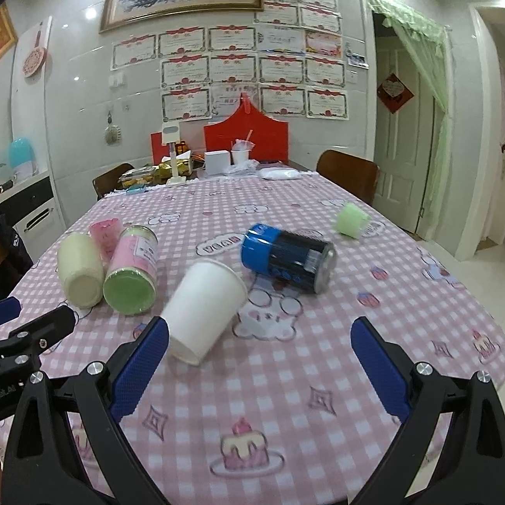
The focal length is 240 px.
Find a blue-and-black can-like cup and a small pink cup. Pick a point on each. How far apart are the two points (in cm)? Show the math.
Blue-and-black can-like cup: pixel (299, 260), depth ≈ 27.2 cm
Small pink cup: pixel (105, 232), depth ≈ 33.7 cm
Difference in the image plane ≈ 30.2 cm
Depth difference = 33.7 - 27.2 = 6.5 cm
Distance = √(difference in the image plane² + depth difference²) = √(30.2² + 6.5²) = 30.9 cm
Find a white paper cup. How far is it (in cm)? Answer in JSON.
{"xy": [204, 302], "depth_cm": 20.8}
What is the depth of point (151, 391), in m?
0.18
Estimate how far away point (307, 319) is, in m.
0.26
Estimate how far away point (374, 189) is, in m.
0.76
